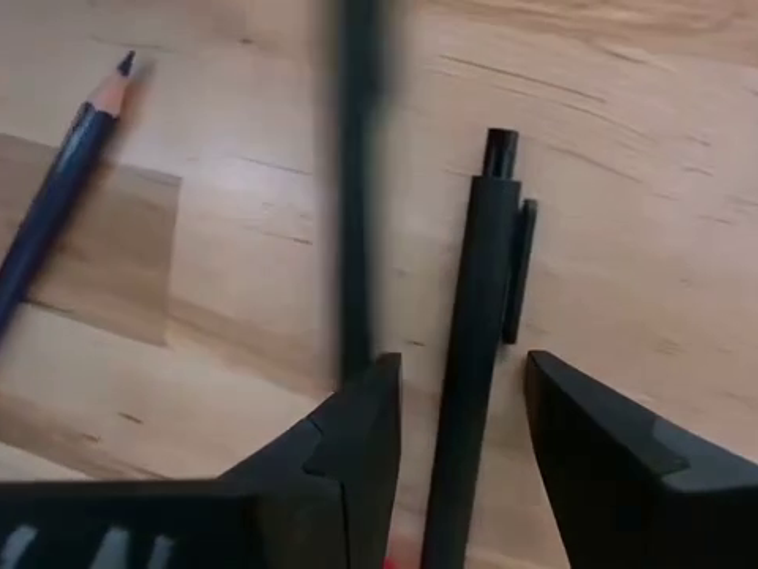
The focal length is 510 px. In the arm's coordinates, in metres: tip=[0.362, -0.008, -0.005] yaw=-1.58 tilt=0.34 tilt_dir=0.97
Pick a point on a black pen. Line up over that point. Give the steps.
Black pen: at (472, 301)
Spot straight below the gripper: (472, 372)
Gap right in the image ≈ 0.000 m
Gap up in the image ≈ 0.016 m
Image right, in the arm's axes = (cos(yaw), sin(yaw)) = (cos(-1.58), sin(-1.58)) = (-0.009, -1.000)
Image up, in the arm's axes = (-sin(yaw), cos(yaw)) = (1.000, -0.009)
Move = gap right × image right + gap up × image up = 0.000 × (-0.009, -1.000) + 0.016 × (1.000, -0.009) = (0.016, 0.000) m
New position = tip + move = (0.362, -0.008) + (0.016, 0.000) = (0.378, -0.008) m
Length of the move = √(0.016² + 0.000²) = 0.016 m
Lined up already (within 0.02 m)? 0.016 < 0.02, so yes
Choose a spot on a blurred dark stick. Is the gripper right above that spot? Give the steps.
Blurred dark stick: at (359, 190)
Spot straight below the gripper: (472, 372)
Gap right in the image ≈ -0.026 m
Gap up in the image ≈ 0.039 m
Image right, in the arm's axes = (cos(yaw), sin(yaw)) = (cos(-1.58), sin(-1.58)) = (-0.009, -1.000)
Image up, in the arm's axes = (-sin(yaw), cos(yaw)) = (1.000, -0.009)
Move = gap right × image right + gap up × image up = -0.026 × (-0.009, -1.000) + 0.039 × (1.000, -0.009) = (0.039, 0.026) m
New position = tip + move = (0.362, -0.008) + (0.039, 0.026) = (0.401, 0.018) m
Length of the move = √(0.039² + 0.026²) = 0.047 m
Lined up (within 0.02 m)? 0.047 ≥ 0.02, so no
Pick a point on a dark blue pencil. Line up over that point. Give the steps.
Dark blue pencil: at (27, 261)
Spot straight below the gripper: (472, 372)
Gap right in the image ≈ -0.118 m
Gap up in the image ≈ 0.020 m
Image right, in the arm's axes = (cos(yaw), sin(yaw)) = (cos(-1.58), sin(-1.58)) = (-0.009, -1.000)
Image up, in the arm's axes = (-sin(yaw), cos(yaw)) = (1.000, -0.009)
Move = gap right × image right + gap up × image up = -0.118 × (-0.009, -1.000) + 0.020 × (1.000, -0.009) = (0.021, 0.118) m
New position = tip + move = (0.362, -0.008) + (0.021, 0.118) = (0.383, 0.110) m
Length of the move = √(0.021² + 0.118²) = 0.120 m
Lined up already (within 0.02 m)? 0.120 ≥ 0.02, so no
